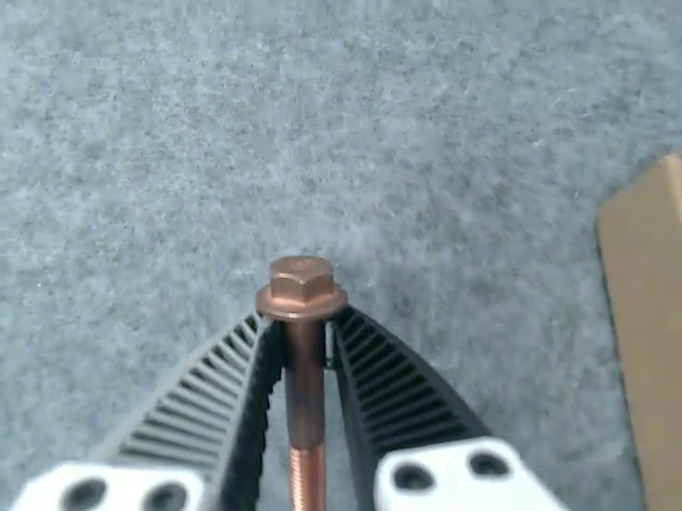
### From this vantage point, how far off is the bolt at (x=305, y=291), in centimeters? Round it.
11 cm

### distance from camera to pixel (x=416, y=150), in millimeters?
176 mm

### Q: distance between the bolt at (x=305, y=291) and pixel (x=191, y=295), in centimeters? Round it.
7 cm

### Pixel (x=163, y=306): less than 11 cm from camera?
no

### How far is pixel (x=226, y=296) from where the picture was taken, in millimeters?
163 mm

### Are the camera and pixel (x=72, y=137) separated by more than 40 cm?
no

